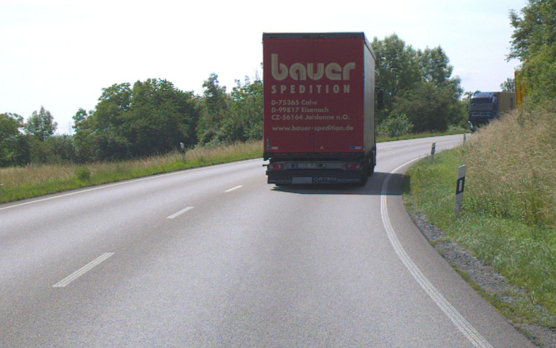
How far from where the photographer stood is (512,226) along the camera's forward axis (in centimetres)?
2354

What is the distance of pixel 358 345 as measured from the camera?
11.8 metres

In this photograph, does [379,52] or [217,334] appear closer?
[217,334]

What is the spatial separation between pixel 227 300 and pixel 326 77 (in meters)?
26.1

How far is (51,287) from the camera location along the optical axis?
15.7m

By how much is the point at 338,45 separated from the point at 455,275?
76.4ft

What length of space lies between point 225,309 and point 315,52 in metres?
26.9

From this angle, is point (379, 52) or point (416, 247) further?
point (379, 52)

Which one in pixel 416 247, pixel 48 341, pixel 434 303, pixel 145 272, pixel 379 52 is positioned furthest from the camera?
pixel 379 52

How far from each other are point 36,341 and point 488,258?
29.6 feet

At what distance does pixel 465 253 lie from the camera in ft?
68.0

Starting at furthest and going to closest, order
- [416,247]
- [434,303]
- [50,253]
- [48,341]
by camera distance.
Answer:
[416,247], [50,253], [434,303], [48,341]

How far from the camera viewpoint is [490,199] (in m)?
27.0

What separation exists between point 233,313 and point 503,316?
2.25m

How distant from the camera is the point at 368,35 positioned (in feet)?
133

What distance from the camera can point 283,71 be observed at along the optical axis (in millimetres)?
40546

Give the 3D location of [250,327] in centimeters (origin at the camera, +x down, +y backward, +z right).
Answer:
(118, -1281, -21)

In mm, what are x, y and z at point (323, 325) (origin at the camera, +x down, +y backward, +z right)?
(1178, -12899, 360)

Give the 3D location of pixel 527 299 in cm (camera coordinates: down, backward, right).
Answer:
(115, -1522, 230)

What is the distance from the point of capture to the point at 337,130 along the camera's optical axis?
4050 cm

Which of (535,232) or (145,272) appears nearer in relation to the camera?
(145,272)

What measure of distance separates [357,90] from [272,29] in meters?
2.55

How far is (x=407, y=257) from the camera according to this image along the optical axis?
1958cm
